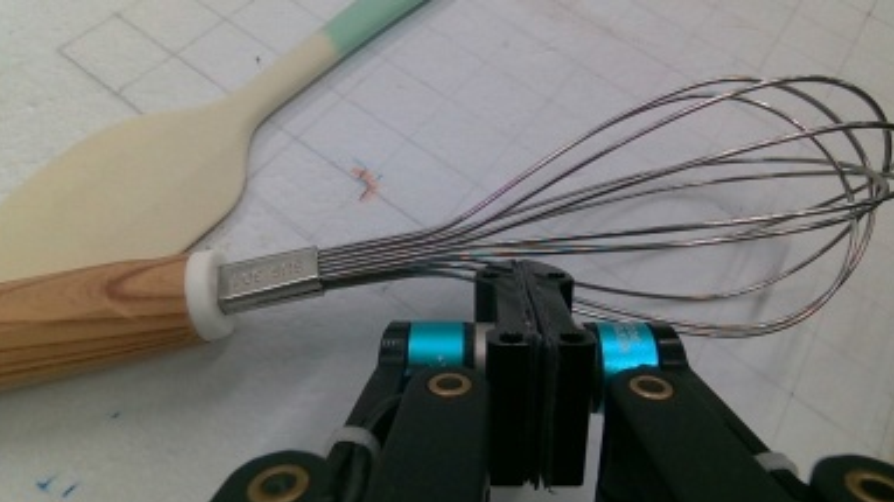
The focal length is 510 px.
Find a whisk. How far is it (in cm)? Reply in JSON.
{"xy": [745, 162], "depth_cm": 15.3}
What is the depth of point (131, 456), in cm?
10.4
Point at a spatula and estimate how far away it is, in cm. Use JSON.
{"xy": [124, 201], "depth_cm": 12.3}
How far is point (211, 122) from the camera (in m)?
0.137
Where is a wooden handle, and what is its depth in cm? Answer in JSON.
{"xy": [71, 321], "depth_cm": 9.2}
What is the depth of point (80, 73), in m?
0.141
